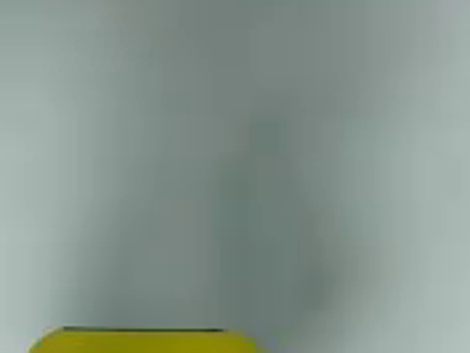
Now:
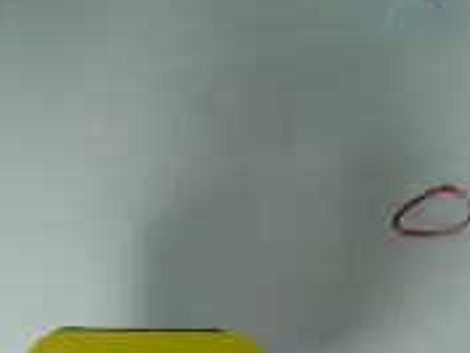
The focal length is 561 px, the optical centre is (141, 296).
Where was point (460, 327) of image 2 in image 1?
out of view
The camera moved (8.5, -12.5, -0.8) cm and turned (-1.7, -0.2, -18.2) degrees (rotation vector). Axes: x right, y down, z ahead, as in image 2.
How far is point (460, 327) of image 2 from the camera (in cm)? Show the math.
Same point in image 1: out of view, so can't triangulate
Depth by eye ≈ 19.7 cm
